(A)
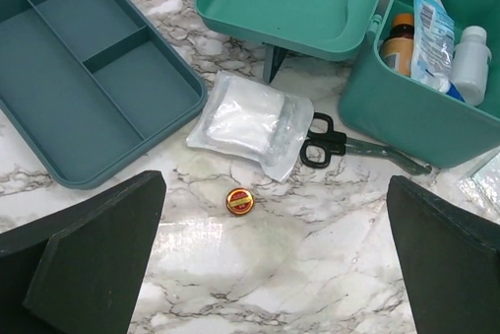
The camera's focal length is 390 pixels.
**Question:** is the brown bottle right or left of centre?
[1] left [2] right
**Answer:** [2] right

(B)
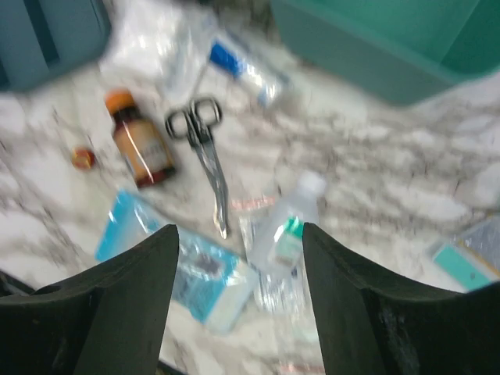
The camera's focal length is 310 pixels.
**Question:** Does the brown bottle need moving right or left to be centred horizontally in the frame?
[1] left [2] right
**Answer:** [2] right

